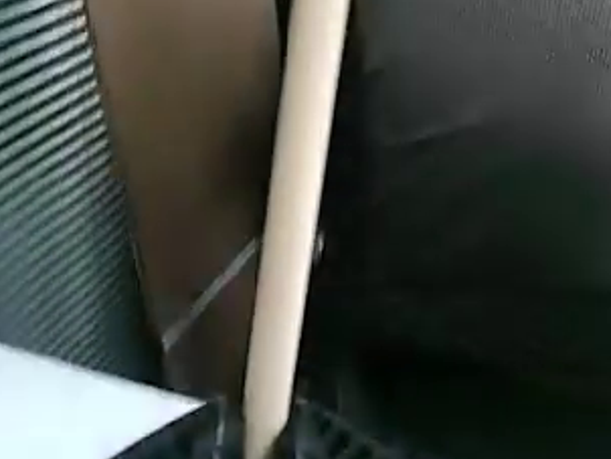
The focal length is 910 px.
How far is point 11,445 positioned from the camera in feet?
1.529

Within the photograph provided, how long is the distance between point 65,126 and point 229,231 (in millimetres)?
305

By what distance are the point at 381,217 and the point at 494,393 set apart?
177mm

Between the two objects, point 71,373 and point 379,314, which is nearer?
point 71,373

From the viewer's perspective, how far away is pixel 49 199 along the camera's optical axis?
1.069 m

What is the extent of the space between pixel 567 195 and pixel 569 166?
0.024 metres

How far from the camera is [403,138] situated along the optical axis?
0.716m

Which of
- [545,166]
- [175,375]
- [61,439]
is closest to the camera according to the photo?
[61,439]

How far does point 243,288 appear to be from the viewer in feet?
4.360

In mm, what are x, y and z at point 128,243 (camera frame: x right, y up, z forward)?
(-227, -18, 1169)

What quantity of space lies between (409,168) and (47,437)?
366mm

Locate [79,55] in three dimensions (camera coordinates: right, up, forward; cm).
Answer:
(-26.0, 20.0, 106.8)

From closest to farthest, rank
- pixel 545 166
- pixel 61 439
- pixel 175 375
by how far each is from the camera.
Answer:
pixel 61 439, pixel 545 166, pixel 175 375

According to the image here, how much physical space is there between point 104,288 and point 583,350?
65.8 cm

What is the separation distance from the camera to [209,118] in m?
1.224

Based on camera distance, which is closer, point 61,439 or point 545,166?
point 61,439

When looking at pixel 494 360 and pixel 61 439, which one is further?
pixel 494 360

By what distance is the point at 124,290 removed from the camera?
3.960ft

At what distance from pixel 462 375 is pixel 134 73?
556mm

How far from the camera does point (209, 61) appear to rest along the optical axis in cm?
121.0

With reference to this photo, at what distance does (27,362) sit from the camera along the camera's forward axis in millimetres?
526

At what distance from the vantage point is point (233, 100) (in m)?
1.266

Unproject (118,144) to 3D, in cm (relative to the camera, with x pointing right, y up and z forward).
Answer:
(-22.1, 10.0, 108.7)
